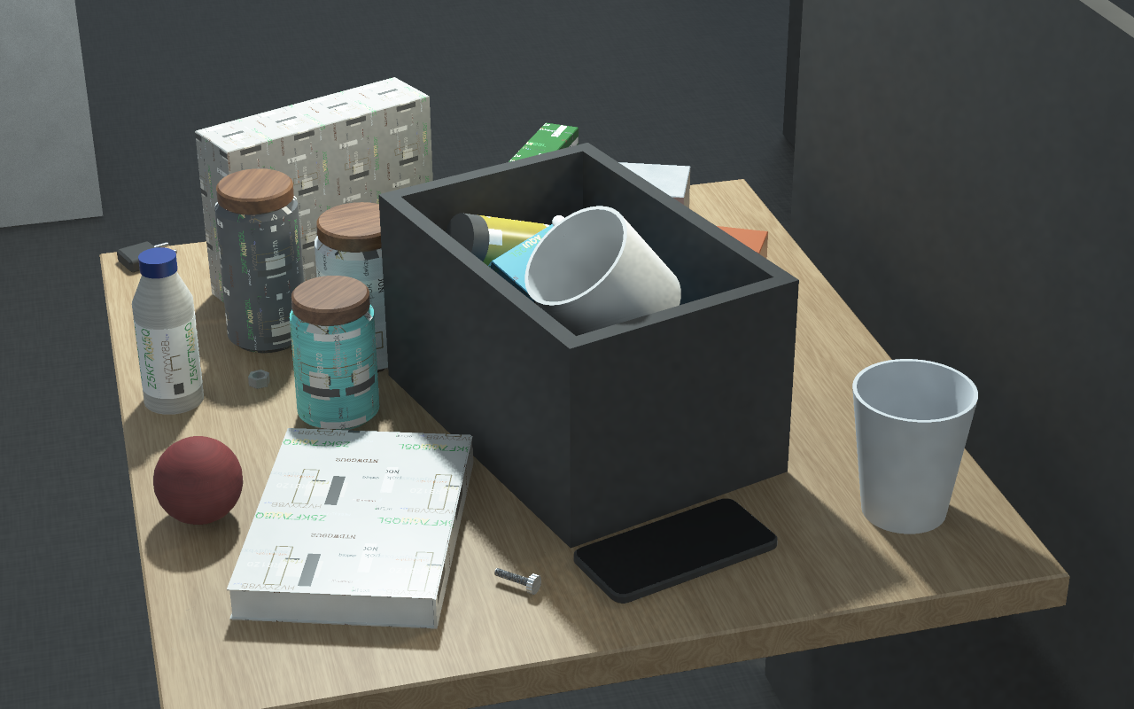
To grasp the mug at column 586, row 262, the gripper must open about 0.10 m.
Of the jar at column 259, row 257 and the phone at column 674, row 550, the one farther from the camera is the jar.
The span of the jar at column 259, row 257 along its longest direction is 0.16 m.
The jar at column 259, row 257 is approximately 0.07 m in width.
